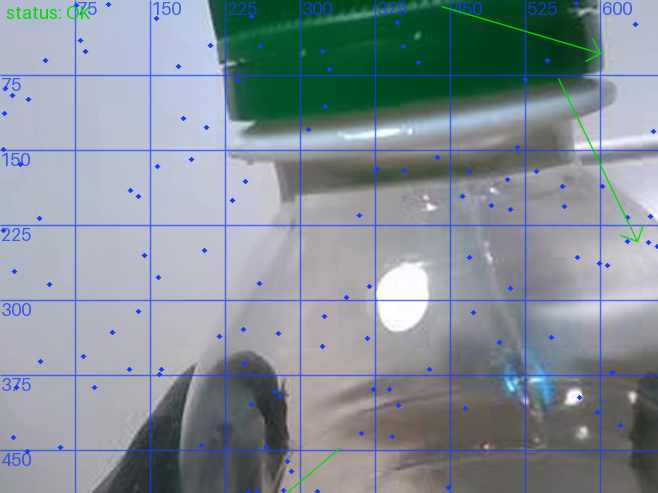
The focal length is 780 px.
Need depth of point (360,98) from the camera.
6.2 cm
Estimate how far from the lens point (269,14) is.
6.4 cm
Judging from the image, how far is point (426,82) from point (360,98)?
0.5 cm
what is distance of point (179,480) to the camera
7.2 cm
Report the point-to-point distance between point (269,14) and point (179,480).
4.2 cm
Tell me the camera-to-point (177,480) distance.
7.2 cm
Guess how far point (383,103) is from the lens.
6.2 cm
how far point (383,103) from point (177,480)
3.9 cm
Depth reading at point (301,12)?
6.2 cm
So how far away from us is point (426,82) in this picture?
6.0 cm
